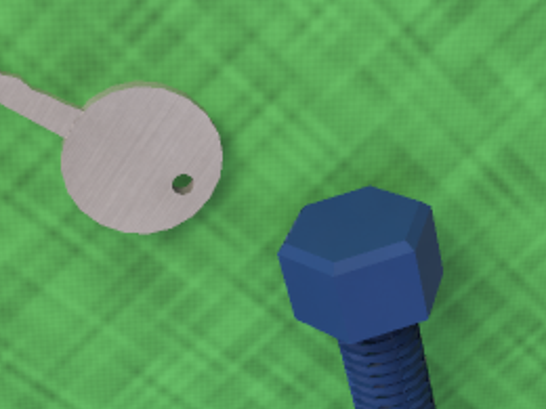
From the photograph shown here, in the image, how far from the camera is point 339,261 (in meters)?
0.181

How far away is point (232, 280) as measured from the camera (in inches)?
8.09

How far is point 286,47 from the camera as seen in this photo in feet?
0.614

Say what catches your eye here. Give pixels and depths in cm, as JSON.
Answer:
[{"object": "bolt", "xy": [368, 296], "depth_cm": 18.3}]

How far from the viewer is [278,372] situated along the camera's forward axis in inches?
8.55

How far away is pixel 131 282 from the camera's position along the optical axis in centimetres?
20.1
